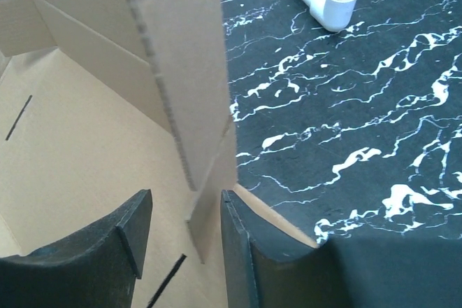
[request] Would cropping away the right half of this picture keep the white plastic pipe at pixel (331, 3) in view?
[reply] No
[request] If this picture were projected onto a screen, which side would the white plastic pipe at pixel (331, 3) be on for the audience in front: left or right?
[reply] Right
